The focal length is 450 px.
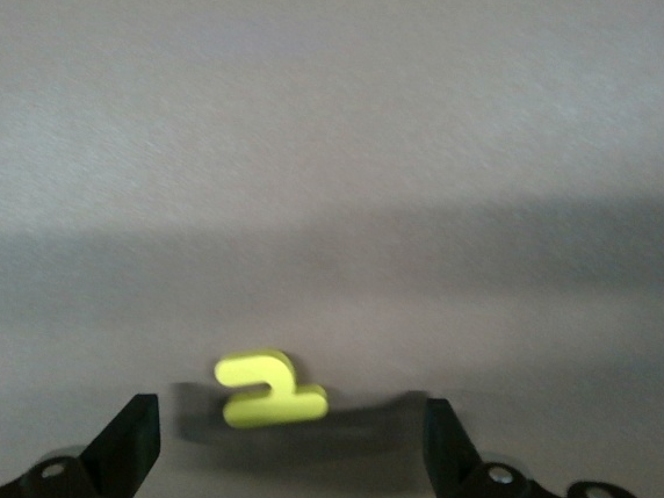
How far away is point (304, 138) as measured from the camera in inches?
5.65

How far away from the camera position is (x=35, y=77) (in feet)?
0.47

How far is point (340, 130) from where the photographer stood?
0.14 metres

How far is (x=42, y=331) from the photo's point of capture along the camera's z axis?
152 millimetres

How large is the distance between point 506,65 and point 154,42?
0.364 feet

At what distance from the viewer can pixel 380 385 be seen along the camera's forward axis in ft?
0.49

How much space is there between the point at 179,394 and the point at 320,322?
2.18 inches

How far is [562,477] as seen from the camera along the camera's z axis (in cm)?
15.3

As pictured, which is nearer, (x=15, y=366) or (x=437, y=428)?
(x=437, y=428)

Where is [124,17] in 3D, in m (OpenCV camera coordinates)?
(-0.066, -0.074, 0.141)

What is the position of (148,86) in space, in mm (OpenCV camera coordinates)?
(-59, -53, 143)

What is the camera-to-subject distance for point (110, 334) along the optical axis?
5.97 inches

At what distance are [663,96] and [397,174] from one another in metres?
0.08

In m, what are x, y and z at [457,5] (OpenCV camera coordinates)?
(0.039, -0.075, 0.138)

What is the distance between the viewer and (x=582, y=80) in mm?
140

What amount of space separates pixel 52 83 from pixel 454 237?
14.0 cm

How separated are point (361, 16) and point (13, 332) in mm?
158

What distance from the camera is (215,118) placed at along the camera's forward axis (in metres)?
0.14

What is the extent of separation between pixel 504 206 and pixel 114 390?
0.14m
